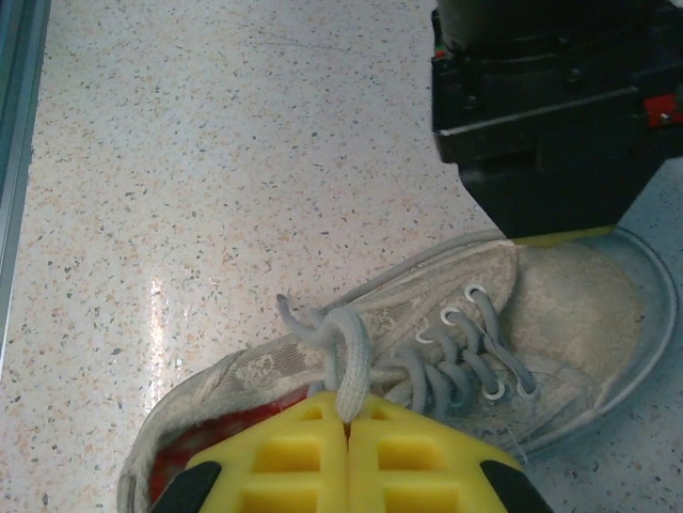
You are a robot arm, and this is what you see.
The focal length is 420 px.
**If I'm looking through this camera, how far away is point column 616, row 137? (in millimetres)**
94 mm

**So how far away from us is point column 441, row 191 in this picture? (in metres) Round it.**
0.26 m

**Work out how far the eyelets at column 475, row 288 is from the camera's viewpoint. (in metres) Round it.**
0.18 m

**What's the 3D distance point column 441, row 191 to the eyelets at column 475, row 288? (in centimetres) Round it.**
9 cm

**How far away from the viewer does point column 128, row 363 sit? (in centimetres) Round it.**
22 cm

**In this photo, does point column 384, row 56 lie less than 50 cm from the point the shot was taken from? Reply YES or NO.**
YES

